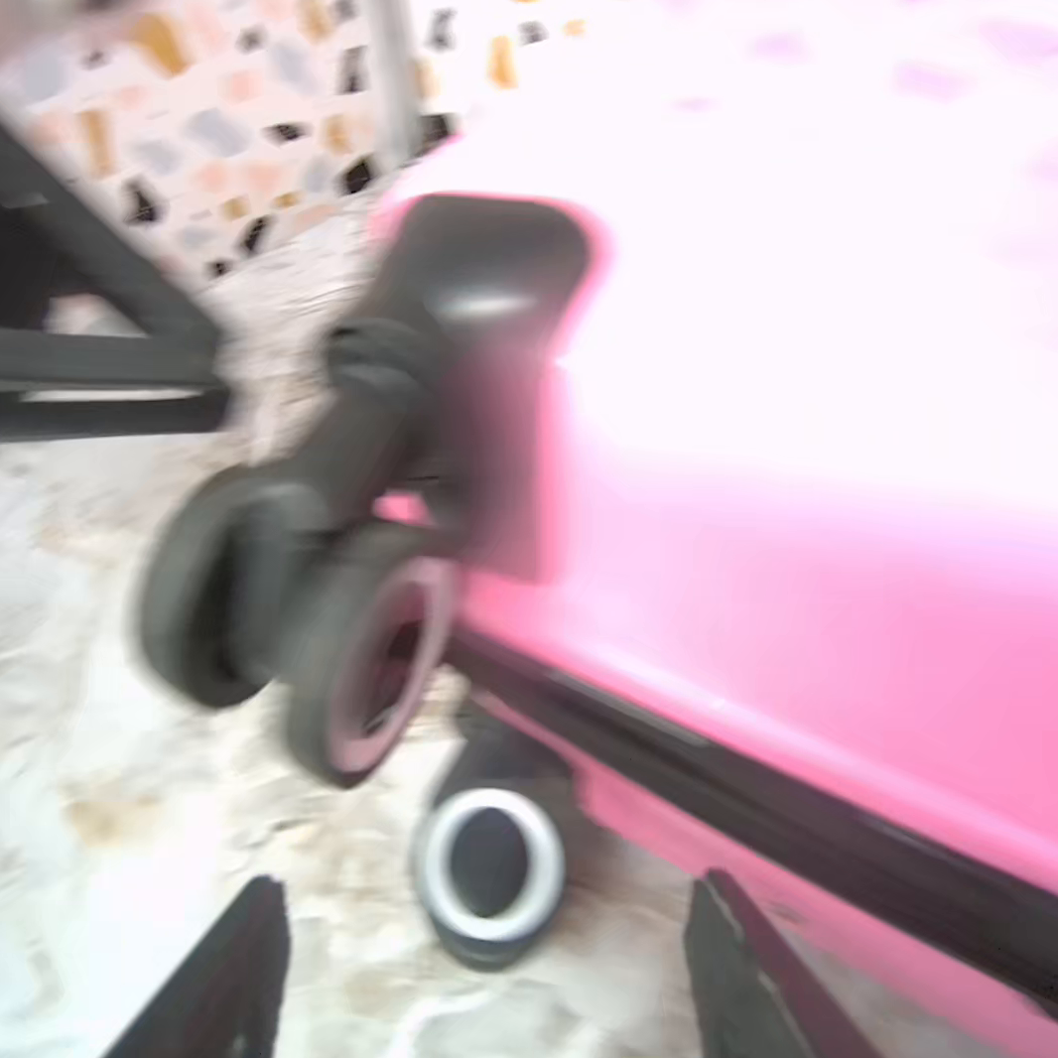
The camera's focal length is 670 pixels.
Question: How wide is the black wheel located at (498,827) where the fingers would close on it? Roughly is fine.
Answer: 2 in

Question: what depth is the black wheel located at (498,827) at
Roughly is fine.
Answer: 9 in

